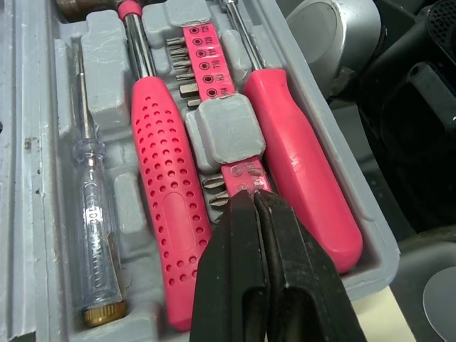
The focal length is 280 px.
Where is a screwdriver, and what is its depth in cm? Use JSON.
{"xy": [301, 172], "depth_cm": 10.6}
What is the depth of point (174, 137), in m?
0.111
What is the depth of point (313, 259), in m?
0.064
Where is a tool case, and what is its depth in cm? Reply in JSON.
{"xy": [38, 278], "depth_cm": 8.7}
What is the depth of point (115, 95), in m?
0.121
